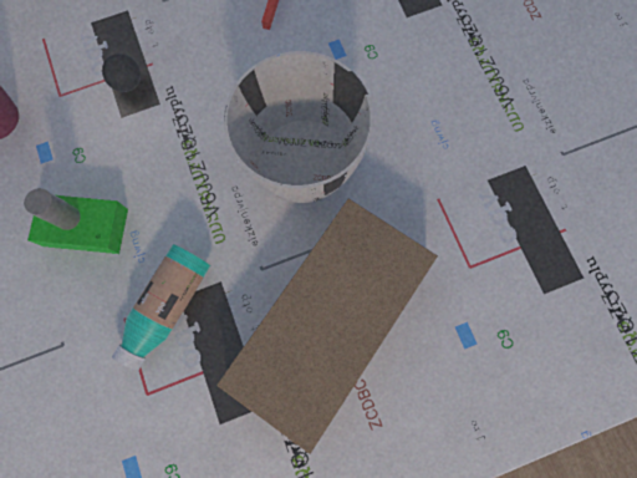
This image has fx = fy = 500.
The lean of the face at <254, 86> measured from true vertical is 7 deg.
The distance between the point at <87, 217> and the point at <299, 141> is 0.25m.
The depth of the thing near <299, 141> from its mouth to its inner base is 0.10m.
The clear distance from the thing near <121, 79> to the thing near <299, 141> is 0.15m.
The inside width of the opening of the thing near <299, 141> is 0.14m.
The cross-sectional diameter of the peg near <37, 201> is 0.03m.
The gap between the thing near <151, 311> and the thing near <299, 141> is 0.10m.
